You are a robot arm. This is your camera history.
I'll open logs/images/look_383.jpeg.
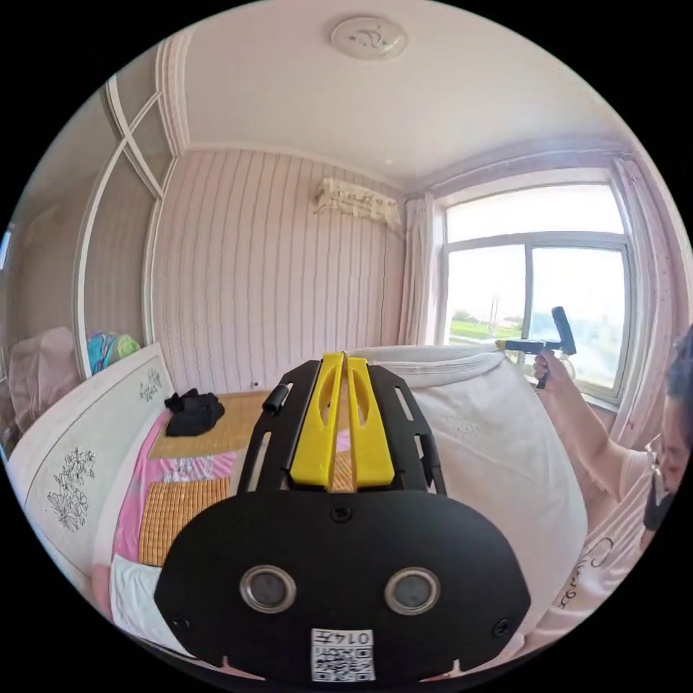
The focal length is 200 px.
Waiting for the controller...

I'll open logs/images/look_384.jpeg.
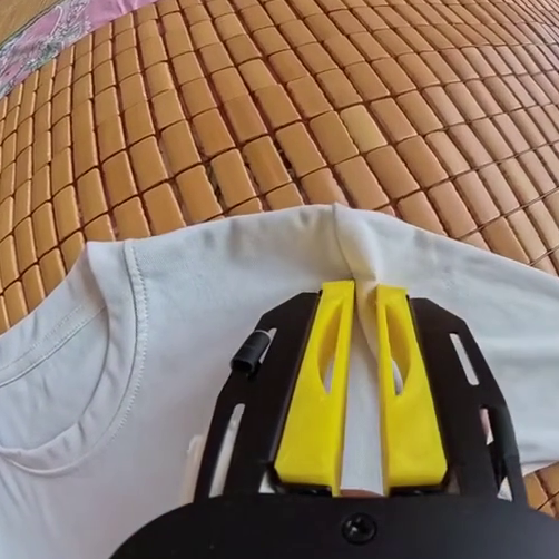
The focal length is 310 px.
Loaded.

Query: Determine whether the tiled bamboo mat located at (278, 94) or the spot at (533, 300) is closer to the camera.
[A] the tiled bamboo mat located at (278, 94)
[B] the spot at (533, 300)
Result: B
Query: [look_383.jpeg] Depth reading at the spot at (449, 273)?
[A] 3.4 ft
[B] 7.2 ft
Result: B
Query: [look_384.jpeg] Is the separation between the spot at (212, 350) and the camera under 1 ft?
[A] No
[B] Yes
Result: B
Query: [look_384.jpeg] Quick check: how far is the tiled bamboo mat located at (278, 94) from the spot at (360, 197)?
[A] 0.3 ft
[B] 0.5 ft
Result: A
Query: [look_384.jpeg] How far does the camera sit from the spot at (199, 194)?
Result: 0.7 ft
